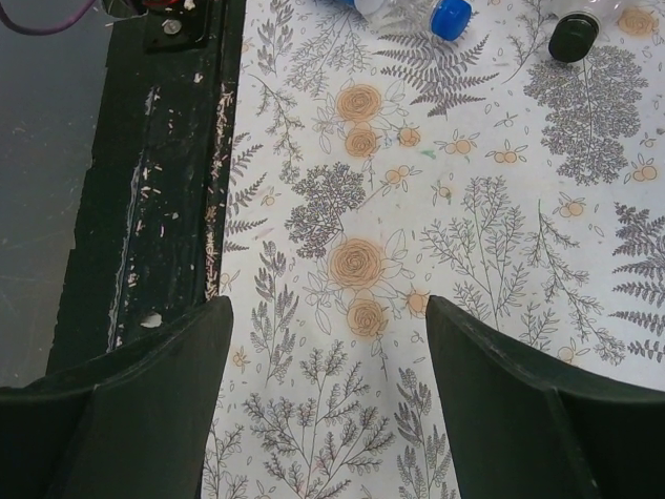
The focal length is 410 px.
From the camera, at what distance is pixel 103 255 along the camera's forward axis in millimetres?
350

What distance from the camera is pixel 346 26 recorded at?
1.285ft

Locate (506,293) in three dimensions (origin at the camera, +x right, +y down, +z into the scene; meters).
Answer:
(0.121, 0.031, 0.285)

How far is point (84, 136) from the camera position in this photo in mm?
402

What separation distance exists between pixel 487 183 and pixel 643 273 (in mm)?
119

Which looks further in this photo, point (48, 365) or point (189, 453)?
point (48, 365)

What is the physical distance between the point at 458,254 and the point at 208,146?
0.792ft

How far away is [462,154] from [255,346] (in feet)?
0.712

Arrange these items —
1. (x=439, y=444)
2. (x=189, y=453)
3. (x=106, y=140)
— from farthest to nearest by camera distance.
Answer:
1. (x=106, y=140)
2. (x=439, y=444)
3. (x=189, y=453)

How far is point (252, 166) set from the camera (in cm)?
35.5

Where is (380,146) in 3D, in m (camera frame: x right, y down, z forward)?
(0.040, -0.085, 0.342)

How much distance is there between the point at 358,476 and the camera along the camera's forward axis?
262 millimetres

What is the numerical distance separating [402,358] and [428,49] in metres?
0.269

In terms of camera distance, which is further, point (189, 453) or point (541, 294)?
point (541, 294)

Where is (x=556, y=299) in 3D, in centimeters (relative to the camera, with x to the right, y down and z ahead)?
(15.2, 3.4, 27.8)

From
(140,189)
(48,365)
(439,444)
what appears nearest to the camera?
(439,444)

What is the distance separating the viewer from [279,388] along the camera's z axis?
0.289 meters

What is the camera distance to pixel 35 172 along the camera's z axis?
1.302 feet

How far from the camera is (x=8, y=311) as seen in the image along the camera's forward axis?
34.9 cm

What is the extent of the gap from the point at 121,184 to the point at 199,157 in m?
0.075

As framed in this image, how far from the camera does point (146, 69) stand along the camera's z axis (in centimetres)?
41.9

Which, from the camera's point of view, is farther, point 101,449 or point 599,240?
point 599,240

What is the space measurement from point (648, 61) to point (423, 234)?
0.230 meters
